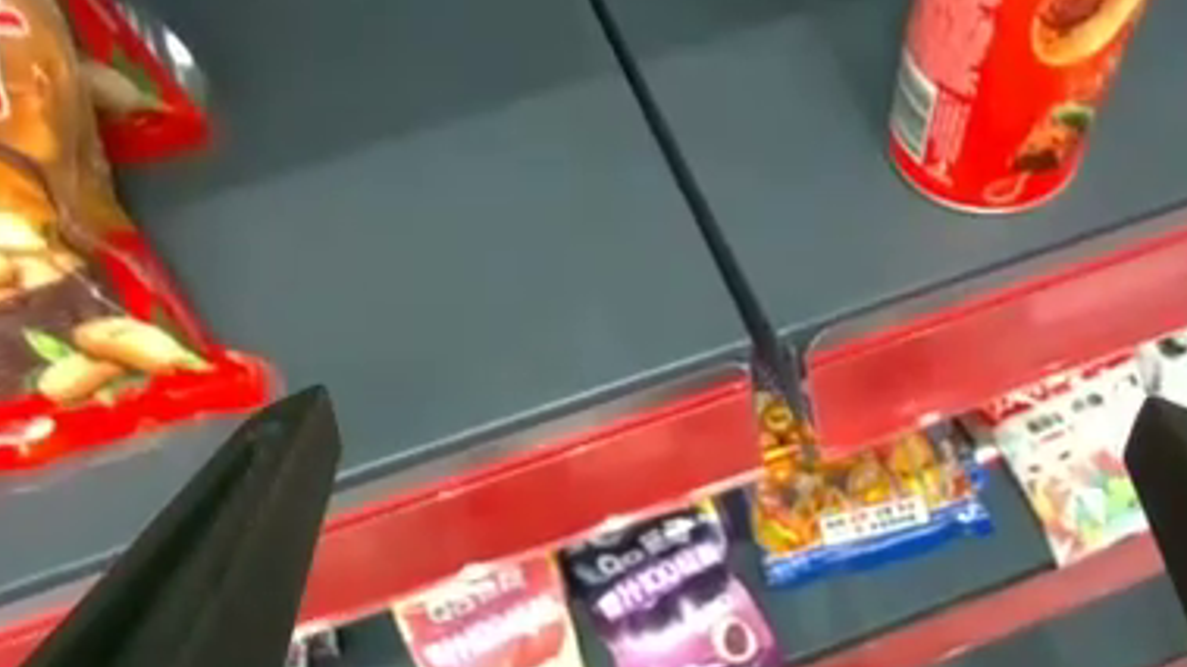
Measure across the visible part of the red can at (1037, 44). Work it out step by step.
Real span ≈ 6.1 cm
Edges: (911, 21), (1117, 59)
Apparent span = √((1117 - 911)² + (59 - 21)²) = 209 px
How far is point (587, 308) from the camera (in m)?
0.34
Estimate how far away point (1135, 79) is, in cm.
36.8
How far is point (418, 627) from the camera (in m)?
0.70
